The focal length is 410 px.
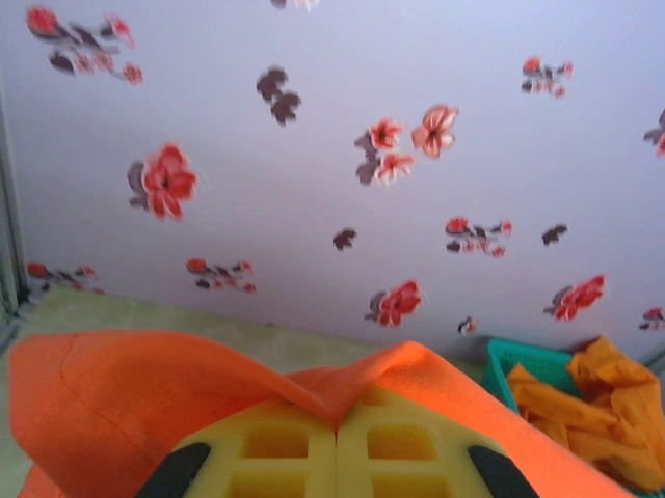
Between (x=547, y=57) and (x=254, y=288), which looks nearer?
(x=547, y=57)

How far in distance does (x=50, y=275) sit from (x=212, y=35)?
45.8 cm

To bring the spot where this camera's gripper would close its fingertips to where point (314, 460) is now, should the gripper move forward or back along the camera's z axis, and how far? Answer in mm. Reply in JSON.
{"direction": "back", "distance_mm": 36}

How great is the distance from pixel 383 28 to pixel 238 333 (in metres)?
0.51

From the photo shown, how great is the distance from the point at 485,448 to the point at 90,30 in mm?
535

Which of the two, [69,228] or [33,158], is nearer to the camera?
[33,158]

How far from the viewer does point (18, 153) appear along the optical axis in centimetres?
51.0

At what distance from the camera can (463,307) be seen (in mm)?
735

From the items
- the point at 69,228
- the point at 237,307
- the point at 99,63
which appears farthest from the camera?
the point at 237,307

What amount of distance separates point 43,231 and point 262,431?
0.66 metres

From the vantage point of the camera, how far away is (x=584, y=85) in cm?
50.0

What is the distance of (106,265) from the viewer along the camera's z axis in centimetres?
62.8

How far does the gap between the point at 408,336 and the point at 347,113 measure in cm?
44.8

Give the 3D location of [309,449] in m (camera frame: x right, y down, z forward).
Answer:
(-0.004, 0.031, 0.063)

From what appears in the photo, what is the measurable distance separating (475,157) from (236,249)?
14.59 inches

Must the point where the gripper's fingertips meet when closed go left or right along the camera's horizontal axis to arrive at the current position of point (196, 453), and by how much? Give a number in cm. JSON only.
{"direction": "left", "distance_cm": 2.1}

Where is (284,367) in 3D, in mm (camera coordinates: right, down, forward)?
(-80, 197, 675)

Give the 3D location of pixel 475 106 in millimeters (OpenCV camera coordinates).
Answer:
(179, -179, 510)

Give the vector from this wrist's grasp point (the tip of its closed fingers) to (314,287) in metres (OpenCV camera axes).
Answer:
(-0.032, 0.036, 0.588)

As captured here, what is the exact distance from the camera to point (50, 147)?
1.666 feet

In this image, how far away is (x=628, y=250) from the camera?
0.67 meters

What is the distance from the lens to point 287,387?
7.6 cm

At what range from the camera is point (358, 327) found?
0.75 meters

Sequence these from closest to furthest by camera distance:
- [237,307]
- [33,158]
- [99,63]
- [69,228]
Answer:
[99,63] < [33,158] < [69,228] < [237,307]

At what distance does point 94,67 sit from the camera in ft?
1.49

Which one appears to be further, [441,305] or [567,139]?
[441,305]

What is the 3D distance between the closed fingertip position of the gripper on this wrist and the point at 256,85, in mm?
453
